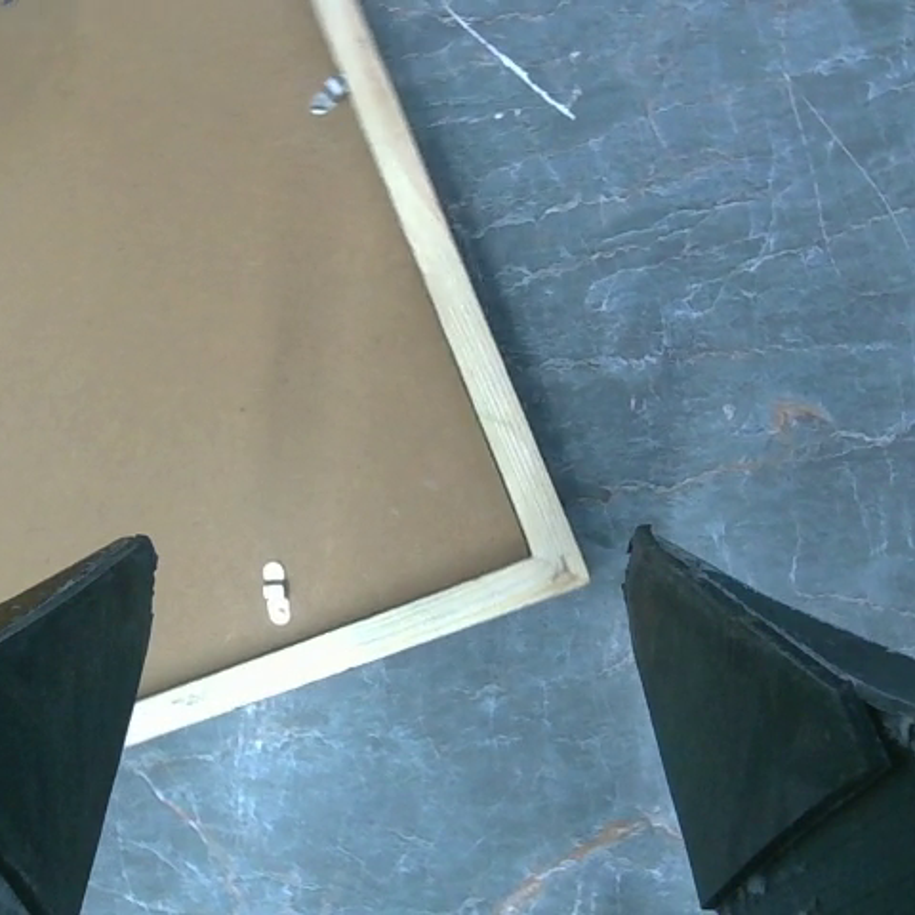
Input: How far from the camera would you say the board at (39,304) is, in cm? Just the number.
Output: 34.4
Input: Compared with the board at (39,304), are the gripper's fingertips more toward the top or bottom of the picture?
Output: bottom
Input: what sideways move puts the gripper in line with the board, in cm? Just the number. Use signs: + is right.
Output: -14.8
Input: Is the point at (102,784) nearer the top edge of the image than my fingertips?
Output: no
